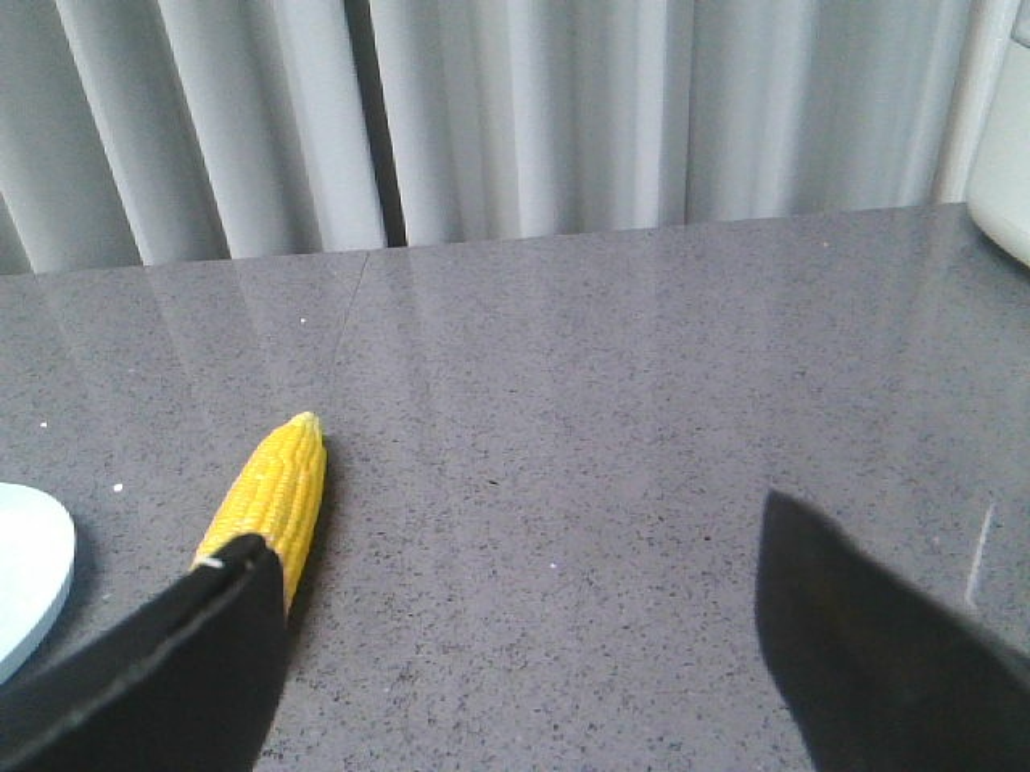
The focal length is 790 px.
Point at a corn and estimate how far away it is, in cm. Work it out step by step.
Location: (274, 499)
Edges: (236, 481), (315, 519)
Apparent size = √((315 - 236)² + (519 - 481)²) = 88 px
Physical size ≈ 4.6 cm
Distance from the camera = focal length × physical size / apparent size = 790 × 4.6 / 88 = 41.3 cm
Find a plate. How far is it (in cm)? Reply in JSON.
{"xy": [37, 531], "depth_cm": 43.9}
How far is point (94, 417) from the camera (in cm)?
55.9
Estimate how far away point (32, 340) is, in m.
0.661
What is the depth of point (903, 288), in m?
0.630
